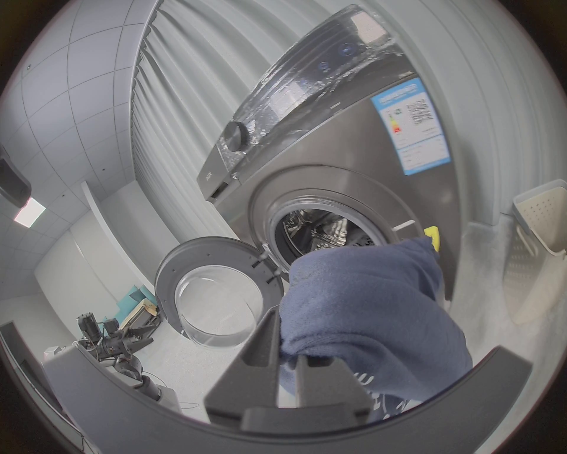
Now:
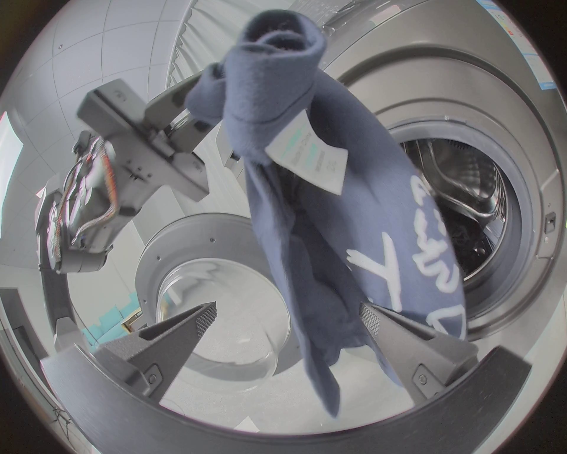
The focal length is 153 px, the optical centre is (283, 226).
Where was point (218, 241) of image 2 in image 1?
[212, 254]
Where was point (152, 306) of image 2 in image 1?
[171, 303]
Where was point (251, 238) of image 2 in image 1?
[231, 251]
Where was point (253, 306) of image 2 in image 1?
[238, 290]
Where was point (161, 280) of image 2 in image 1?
[176, 284]
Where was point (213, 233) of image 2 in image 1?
[209, 250]
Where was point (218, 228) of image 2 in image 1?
[211, 247]
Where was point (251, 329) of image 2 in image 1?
[238, 305]
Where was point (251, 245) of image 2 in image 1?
[232, 255]
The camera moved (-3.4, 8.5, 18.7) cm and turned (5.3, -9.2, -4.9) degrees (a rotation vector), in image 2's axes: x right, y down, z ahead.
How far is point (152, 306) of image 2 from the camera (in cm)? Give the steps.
In image 1: (171, 303)
Lens distortion: too large to triangulate
Depth by eye ≈ 25.8 cm
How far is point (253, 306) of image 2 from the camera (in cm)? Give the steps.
In image 1: (238, 290)
Lens distortion: too large to triangulate
Depth by eye ≈ 28.5 cm
